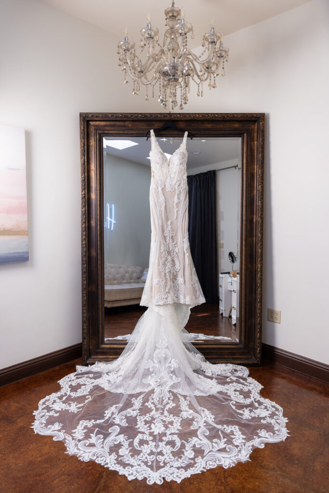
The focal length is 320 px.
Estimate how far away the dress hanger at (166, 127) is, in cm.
256.2
